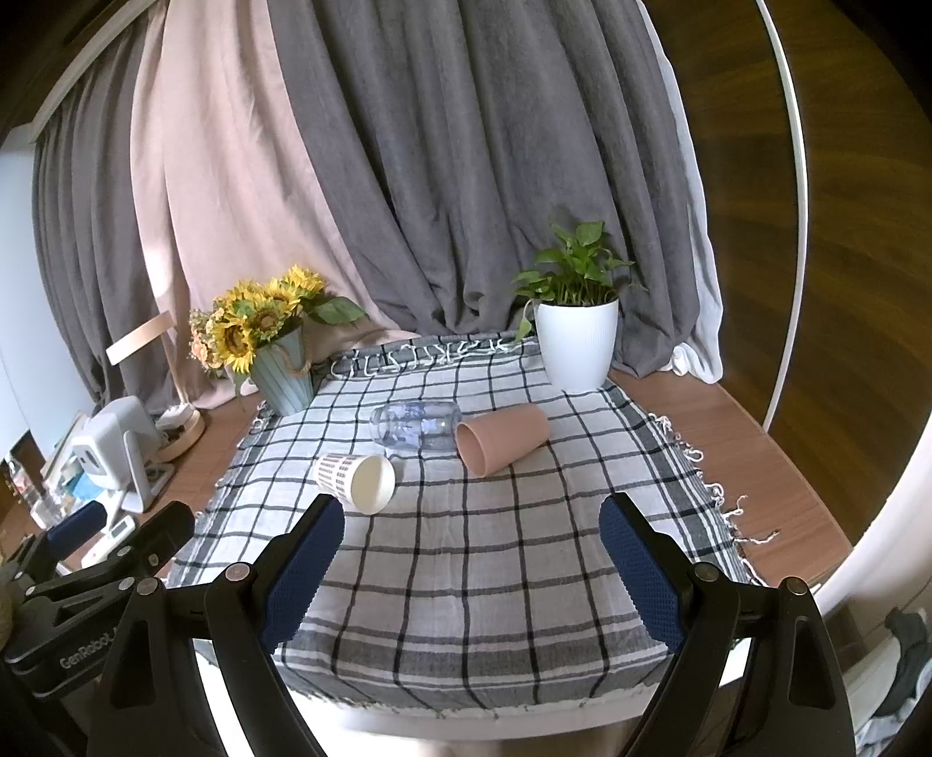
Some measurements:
Operator: Actual length of the smooth peach-coloured cup at pixel <493, 440>, please.
Robot: Around 122 mm, longest side.
Operator: How about the smooth peach-coloured cup at pixel <493, 440>, does it exceed 40 mm across? Reply YES or NO.
Robot: YES
Operator: Which of the sunflower pot at pixel <279, 371> or the smooth peach-coloured cup at pixel <493, 440> is the shorter distance from the camera?
Robot: The smooth peach-coloured cup.
Operator: Where along the depth axis is the white plant pot at pixel <577, 338>, counting from the camera?
Robot: Around 523 mm.
